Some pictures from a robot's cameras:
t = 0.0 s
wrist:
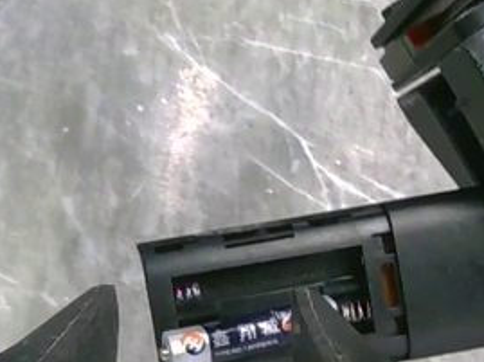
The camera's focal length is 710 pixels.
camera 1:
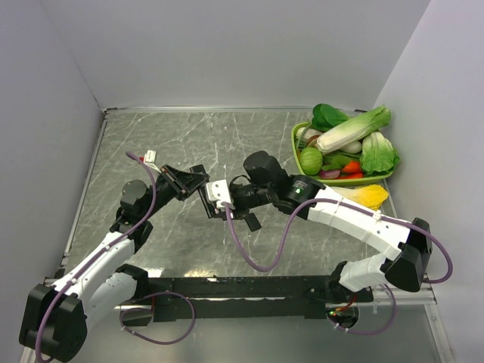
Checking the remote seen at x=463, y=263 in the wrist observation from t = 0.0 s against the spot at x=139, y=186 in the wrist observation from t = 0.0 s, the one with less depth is the remote seen at x=463, y=263 in the wrist observation from t = 0.0 s.
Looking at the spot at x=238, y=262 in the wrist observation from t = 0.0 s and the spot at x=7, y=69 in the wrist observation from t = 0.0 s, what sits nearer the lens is the spot at x=238, y=262 in the wrist observation from t = 0.0 s.
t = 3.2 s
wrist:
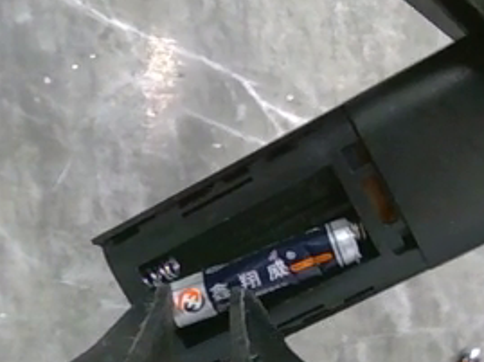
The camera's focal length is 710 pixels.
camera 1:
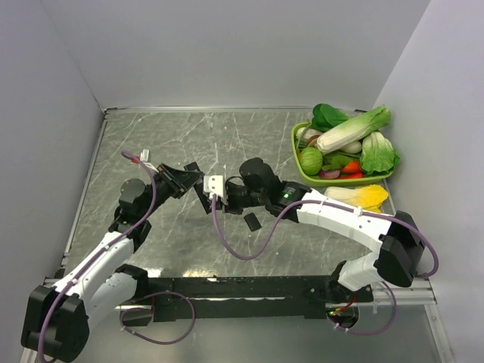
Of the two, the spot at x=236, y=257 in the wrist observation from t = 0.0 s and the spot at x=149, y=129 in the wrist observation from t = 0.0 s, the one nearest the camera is the spot at x=236, y=257 in the wrist observation from t = 0.0 s.
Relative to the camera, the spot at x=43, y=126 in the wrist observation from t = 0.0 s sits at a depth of 38.6 cm.
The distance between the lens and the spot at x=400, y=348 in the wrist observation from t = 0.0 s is 17.1 cm.
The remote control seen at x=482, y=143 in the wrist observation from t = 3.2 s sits 13.5 cm from the camera.
